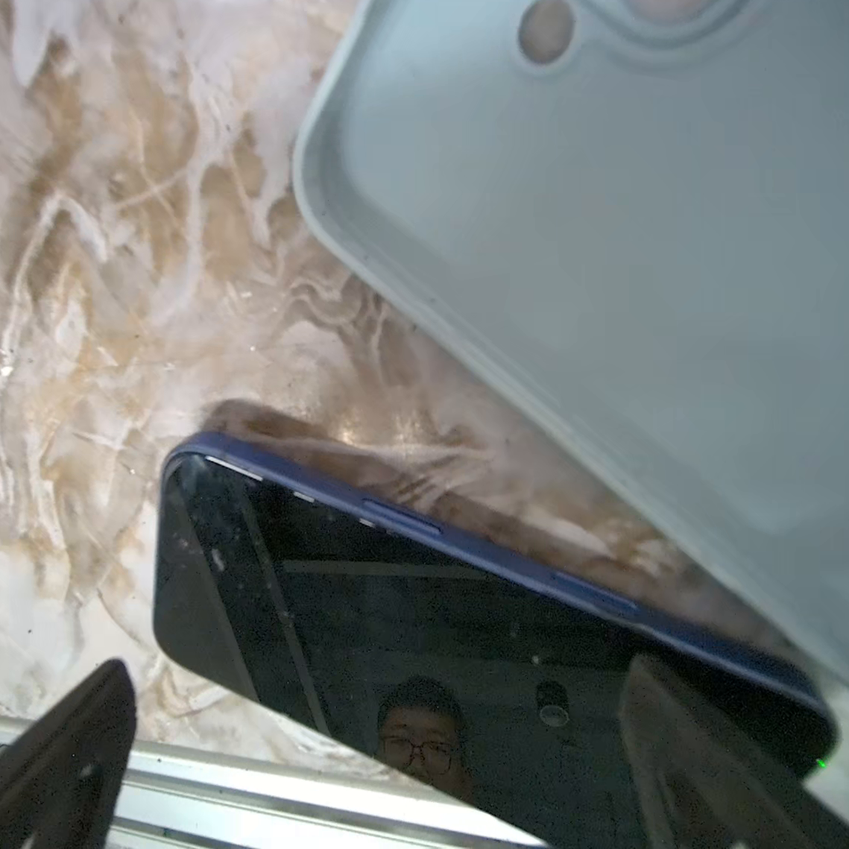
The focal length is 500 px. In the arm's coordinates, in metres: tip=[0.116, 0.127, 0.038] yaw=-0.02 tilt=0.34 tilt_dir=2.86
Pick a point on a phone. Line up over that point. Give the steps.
Phone: pixel (432, 648)
Spot straight below the gripper: (404, 609)
Gap right in the picture ~ 0.007 m
Gap up in the picture ~ -0.010 m
Picture right, in the arm's axes = (cos(yaw), sin(yaw)) = (cos(-0.02), sin(-0.02)) = (1.000, -0.020)
Picture up, in the arm's axes = (-sin(yaw), cos(yaw)) = (0.020, 1.000)
Move = gap right * picture right + gap up * picture up = 0.007 * (1.000, -0.020) + (-0.010) * (0.020, 1.000) = (0.007, -0.010) m
Goal = tip + move = (0.116, 0.127) + (0.007, -0.010) = (0.123, 0.117) m
Distance to move = sqrt(0.007**2 + (-0.010)**2) = 0.012 m
Lined up already (within 0.02 m)? 0.012 < 0.02, so yes
